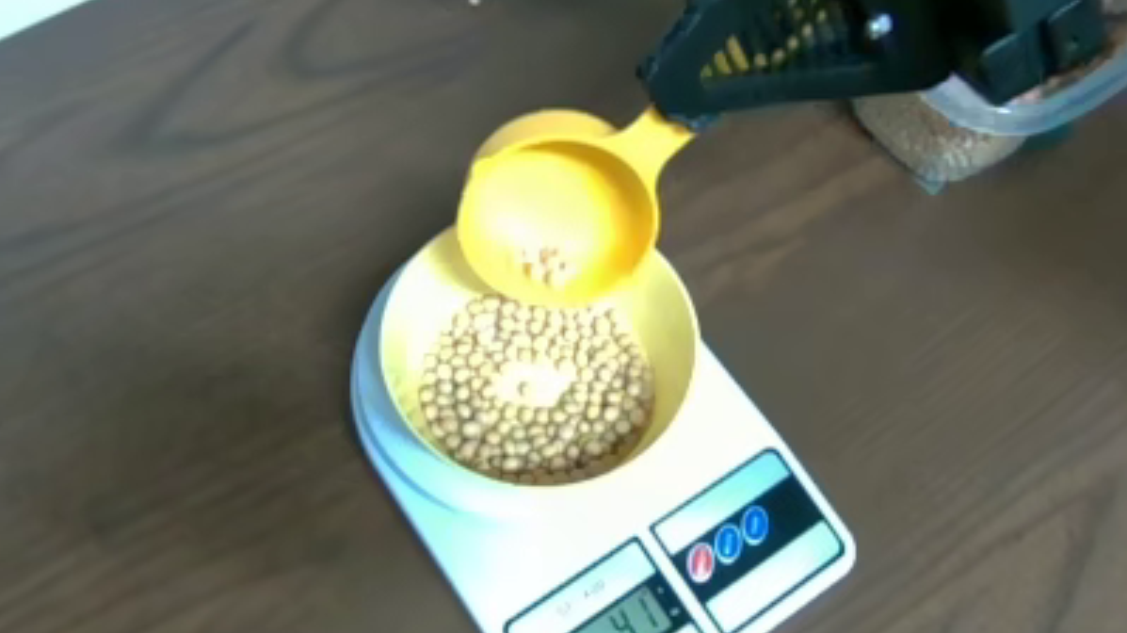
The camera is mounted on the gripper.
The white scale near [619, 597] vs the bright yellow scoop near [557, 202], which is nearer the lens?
The bright yellow scoop.
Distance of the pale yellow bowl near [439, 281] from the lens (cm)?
37.0 cm.
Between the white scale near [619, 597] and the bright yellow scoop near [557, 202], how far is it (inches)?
6.4 in.
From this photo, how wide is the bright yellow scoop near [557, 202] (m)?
0.062 m.
